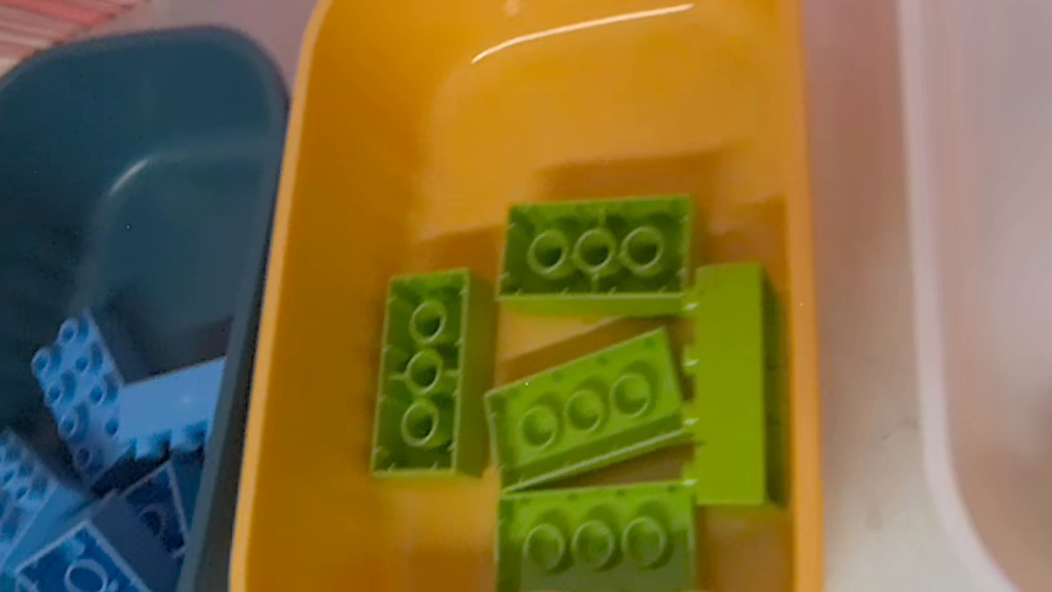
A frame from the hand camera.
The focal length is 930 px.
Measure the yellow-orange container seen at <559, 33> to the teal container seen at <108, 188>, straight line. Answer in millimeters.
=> Somewhere around 214 mm.
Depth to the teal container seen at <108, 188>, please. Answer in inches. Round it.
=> Its depth is about 16 in.
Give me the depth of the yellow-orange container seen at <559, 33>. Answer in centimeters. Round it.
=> About 34 cm.
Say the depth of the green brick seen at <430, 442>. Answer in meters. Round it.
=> Looks like 0.30 m.
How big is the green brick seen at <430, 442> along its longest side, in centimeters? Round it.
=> It comes to about 6 cm.
